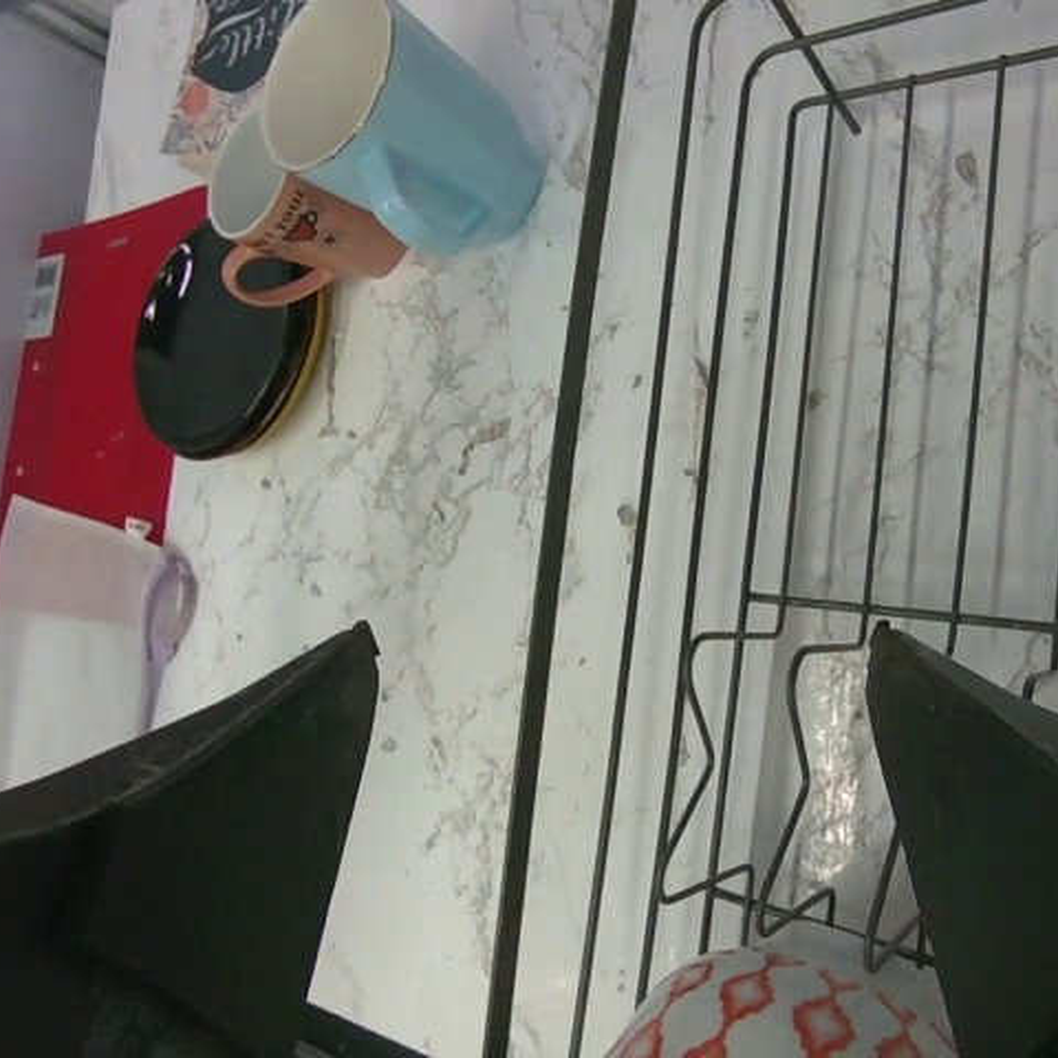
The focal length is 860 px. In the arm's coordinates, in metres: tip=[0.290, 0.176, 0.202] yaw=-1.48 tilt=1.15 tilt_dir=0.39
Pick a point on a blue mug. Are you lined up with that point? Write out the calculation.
Blue mug: at (386, 122)
Spot straight below the gripper: (914, 673)
Offset right in the picture ≈ -0.160 m
Offset up in the picture ≈ 0.217 m
Picture right, in the arm's axes = (cos(yaw), sin(yaw)) = (cos(-1.48), sin(-1.48)) = (0.091, -0.996)
Picture up, in the arm's axes = (-sin(yaw), cos(yaw)) = (0.996, 0.091)
Move = offset right * picture right + offset up * picture up = -0.160 * (0.091, -0.996) + 0.217 * (0.996, 0.091) = (0.202, 0.179) m
Target = tip + move = (0.290, 0.176) + (0.202, 0.179) = (0.492, 0.355) m
Length of the move = sqrt(0.202^2 + 0.179^2) = 0.270 m
Lined up (within 0.02 m)? 0.270 >= 0.02, so no
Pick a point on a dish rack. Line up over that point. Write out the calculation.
Dish rack: at (1010, 358)
Spot straight below the gripper: (914, 673)
Offset right in the picture ≈ 0.042 m
Offset up in the picture ≈ 0.108 m
Picture right, in the arm's axes = (cos(yaw), sin(yaw)) = (cos(-1.48), sin(-1.48)) = (0.091, -0.996)
Picture up, in the arm's axes = (-sin(yaw), cos(yaw)) = (0.996, 0.091)
Move = offset right * picture right + offset up * picture up = 0.042 * (0.091, -0.996) + 0.108 * (0.996, 0.091) = (0.111, -0.032) m
Target = tip + move = (0.290, 0.176) + (0.111, -0.032) = (0.401, 0.144) m
Length of the move = sqrt(0.111^2 + (-0.032)^2) = 0.116 m
Lined up already (within 0.02 m)? 0.116 >= 0.02, so no
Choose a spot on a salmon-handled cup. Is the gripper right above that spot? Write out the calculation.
Salmon-handled cup: at (265, 208)
Spot straight below the gripper: (914, 673)
Offset right in the picture ≈ -0.281 m
Offset up in the picture ≈ 0.235 m
Picture right, in the arm's axes = (cos(yaw), sin(yaw)) = (cos(-1.48), sin(-1.48)) = (0.091, -0.996)
Picture up, in the arm's axes = (-sin(yaw), cos(yaw)) = (0.996, 0.091)
Move = offset right * picture right + offset up * picture up = -0.281 * (0.091, -0.996) + 0.235 * (0.996, 0.091) = (0.208, 0.301) m
Target = tip + move = (0.290, 0.176) + (0.208, 0.301) = (0.498, 0.477) m
Length of the move = sqrt(0.208^2 + 0.301^2) = 0.366 m
Lined up (within 0.02 m)? 0.366 >= 0.02, so no
